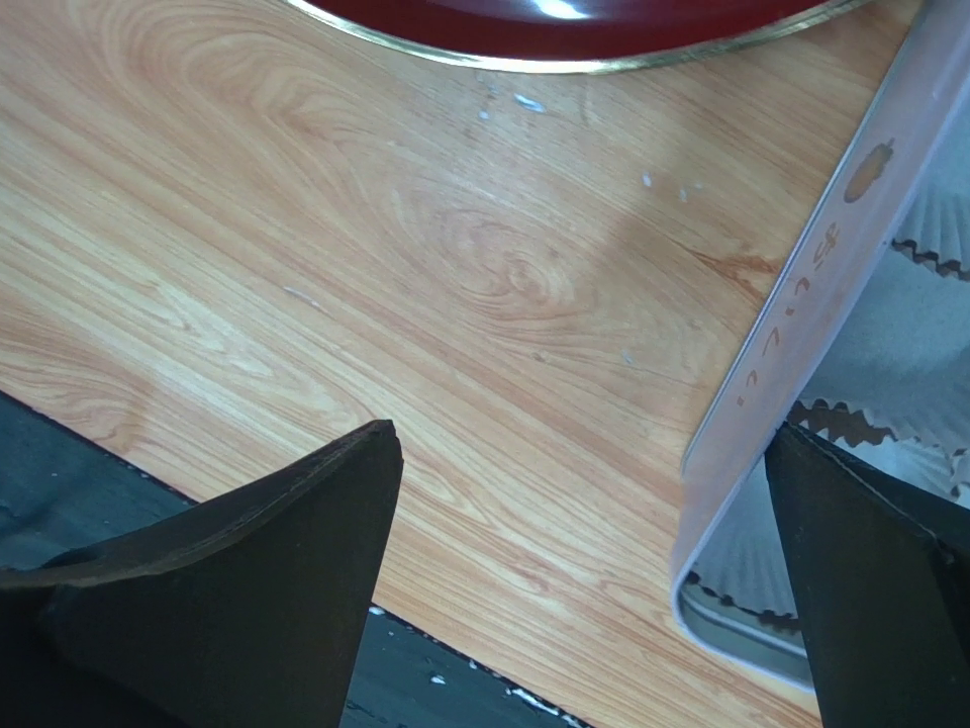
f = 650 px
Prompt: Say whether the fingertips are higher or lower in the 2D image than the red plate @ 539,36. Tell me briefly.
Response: The fingertips are lower in the 2D image.

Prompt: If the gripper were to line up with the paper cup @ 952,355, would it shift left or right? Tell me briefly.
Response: Right!

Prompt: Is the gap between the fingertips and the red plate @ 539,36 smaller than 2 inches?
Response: nope

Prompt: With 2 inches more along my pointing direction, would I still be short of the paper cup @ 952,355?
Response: nope

